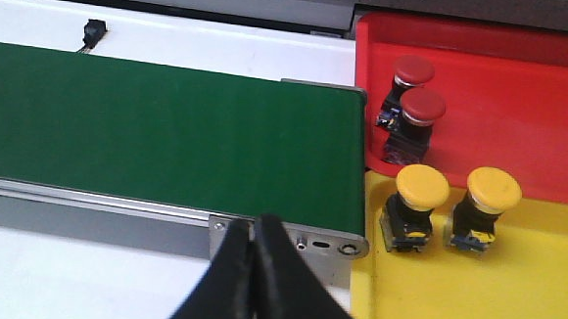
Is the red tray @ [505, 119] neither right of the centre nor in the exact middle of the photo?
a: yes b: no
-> b
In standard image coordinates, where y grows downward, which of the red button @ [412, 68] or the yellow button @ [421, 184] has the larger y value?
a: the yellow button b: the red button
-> a
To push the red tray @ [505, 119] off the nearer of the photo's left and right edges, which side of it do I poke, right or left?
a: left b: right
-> a
